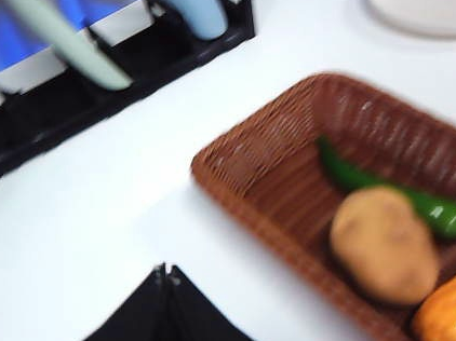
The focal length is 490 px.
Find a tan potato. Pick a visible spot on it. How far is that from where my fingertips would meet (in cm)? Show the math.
Where the fingertips would meet: at (166, 282), depth ≈ 13.3 cm
Tan potato: at (380, 241), depth ≈ 35.5 cm
Forward = object depth − fingertip depth = 35.5 − 13.3 = 22.2 cm
Right of the fingertips ≈ 15.4 cm
Down from the fingertips ≈ 1.5 cm
Total distance = √(forward² + right² + down²) = √(22.2² + 15.4² + 1.5²) = 27.1 cm
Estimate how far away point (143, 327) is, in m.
0.095
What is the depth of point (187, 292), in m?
0.111
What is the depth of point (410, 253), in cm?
34.7
